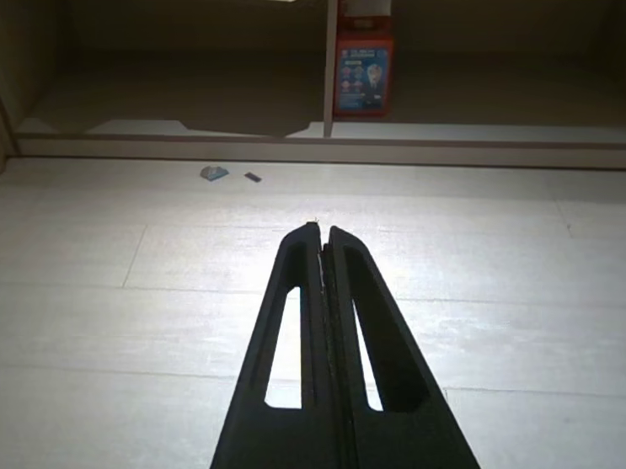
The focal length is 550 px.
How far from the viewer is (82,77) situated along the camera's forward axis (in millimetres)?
1538

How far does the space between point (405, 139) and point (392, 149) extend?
0.039 metres

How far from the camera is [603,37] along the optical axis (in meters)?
1.625

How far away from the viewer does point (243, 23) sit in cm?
161.9

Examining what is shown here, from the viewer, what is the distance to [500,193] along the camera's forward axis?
1.299 meters

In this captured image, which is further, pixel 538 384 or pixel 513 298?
pixel 513 298

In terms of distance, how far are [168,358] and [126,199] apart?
0.480m

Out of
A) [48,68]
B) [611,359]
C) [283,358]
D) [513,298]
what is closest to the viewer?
[283,358]

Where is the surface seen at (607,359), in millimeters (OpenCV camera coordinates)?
(500, 215, 950)

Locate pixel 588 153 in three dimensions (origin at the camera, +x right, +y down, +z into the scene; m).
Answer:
(0.647, -0.189, 1.347)

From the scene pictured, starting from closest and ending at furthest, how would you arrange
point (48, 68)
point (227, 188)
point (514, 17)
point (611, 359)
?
point (611, 359) → point (227, 188) → point (48, 68) → point (514, 17)

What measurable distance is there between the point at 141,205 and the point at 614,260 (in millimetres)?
1010

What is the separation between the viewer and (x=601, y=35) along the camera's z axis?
163.5 cm

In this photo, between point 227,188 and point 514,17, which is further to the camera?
point 514,17

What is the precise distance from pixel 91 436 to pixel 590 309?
2.961ft

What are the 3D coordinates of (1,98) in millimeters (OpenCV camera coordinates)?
(-747, -328, 1275)

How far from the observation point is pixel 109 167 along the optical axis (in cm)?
134.3

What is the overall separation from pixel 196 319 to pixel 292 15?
99.9cm

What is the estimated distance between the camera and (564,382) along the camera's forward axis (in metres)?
0.914

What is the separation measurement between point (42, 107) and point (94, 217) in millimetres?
428

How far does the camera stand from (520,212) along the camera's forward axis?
4.092 ft

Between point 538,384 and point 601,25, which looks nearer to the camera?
point 538,384

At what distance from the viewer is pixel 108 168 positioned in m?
1.337
